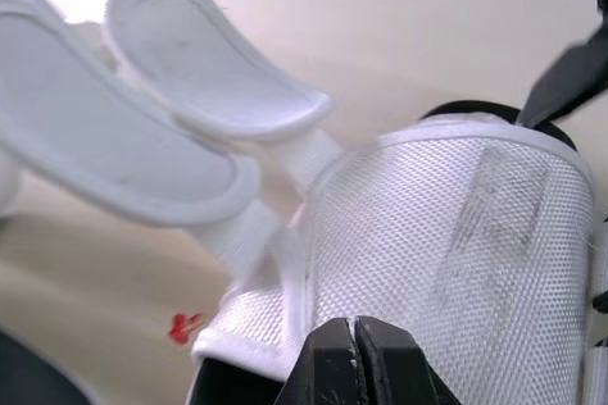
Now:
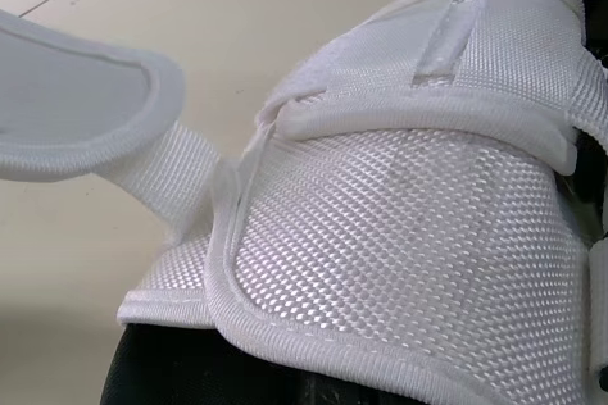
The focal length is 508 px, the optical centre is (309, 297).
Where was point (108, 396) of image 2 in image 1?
on the gripper
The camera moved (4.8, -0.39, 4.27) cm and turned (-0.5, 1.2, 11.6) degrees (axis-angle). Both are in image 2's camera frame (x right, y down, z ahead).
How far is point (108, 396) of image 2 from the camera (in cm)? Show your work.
Same point in image 1: it moves with the camera, so can't triangulate
Depth by eye ≈ 10.0 cm
